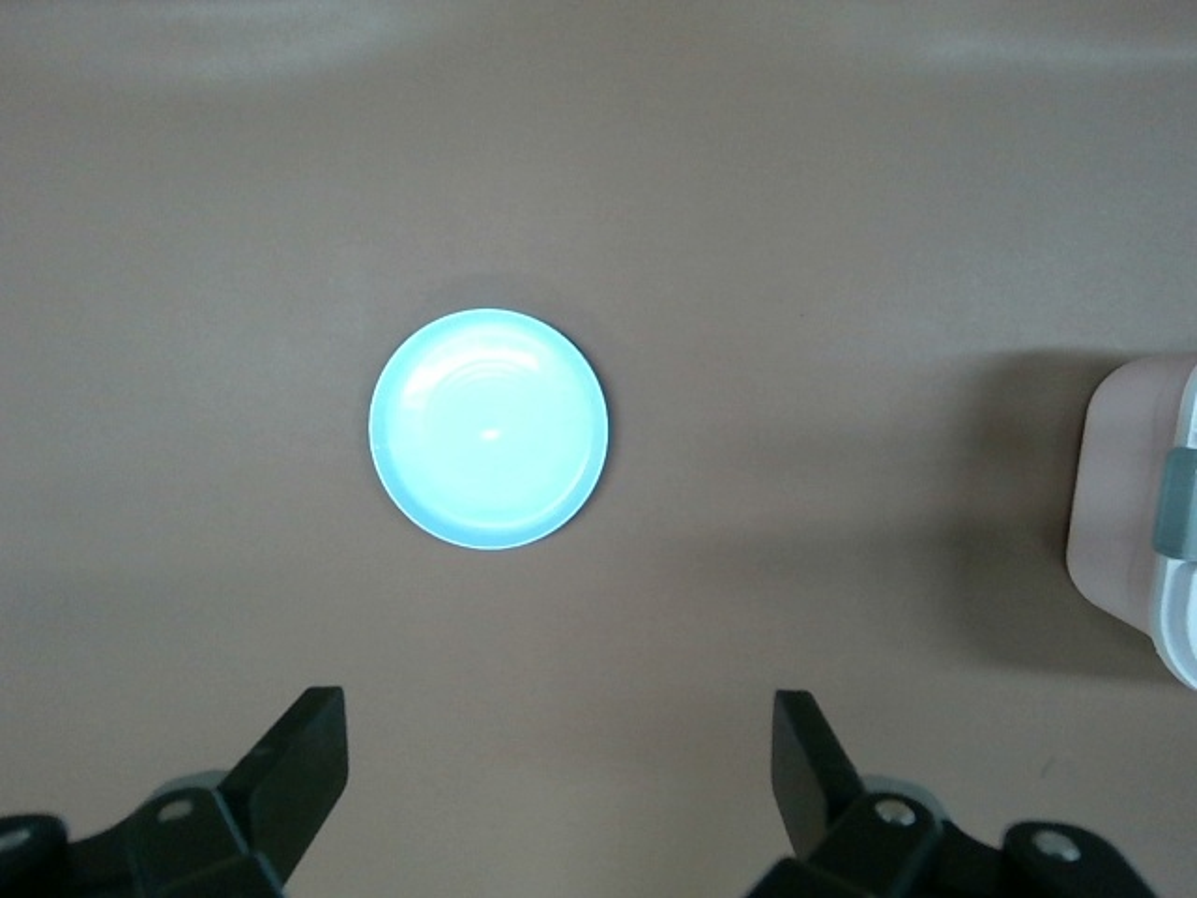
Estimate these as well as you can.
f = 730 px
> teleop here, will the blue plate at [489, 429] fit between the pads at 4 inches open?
No
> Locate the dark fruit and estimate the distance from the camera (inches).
This photo doesn't show any dark fruit.
